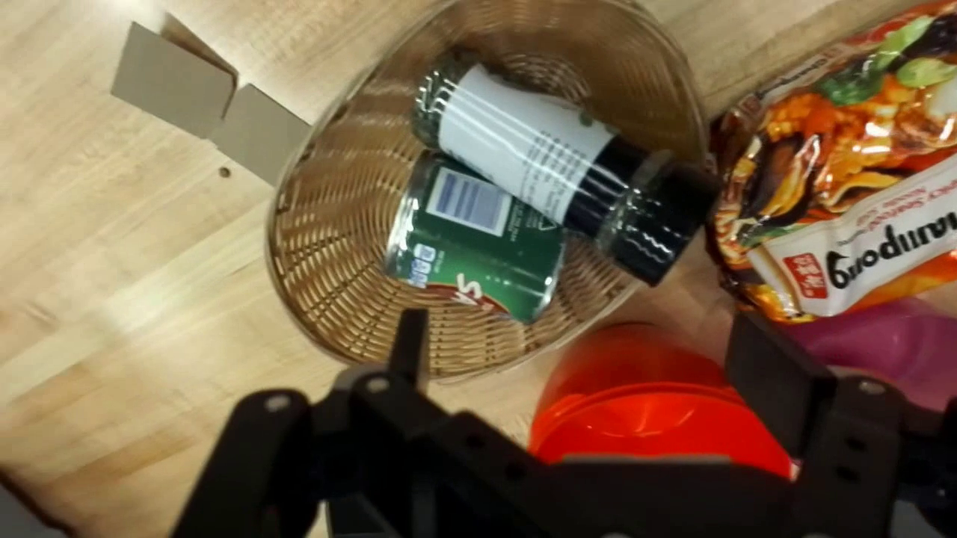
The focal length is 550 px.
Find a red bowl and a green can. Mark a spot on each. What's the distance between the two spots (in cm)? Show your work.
Red bowl: pixel (650, 418), depth ≈ 37.3 cm
Green can: pixel (479, 243), depth ≈ 23.5 cm
Gap in the image plane ≈ 16.1 cm
Depth gap = 37.3 - 23.5 = 13.8 cm
Straight-line distance = sqrt(gap in the image plane^2 + depth gap^2) = sqrt(16.1^2 + 13.8^2) = 21.2 cm
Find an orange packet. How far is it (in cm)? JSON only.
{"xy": [844, 171], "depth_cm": 23.5}
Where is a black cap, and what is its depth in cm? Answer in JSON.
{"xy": [662, 217], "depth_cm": 20.0}
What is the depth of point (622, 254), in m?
0.21
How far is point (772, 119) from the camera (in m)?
0.23
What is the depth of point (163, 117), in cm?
28.6
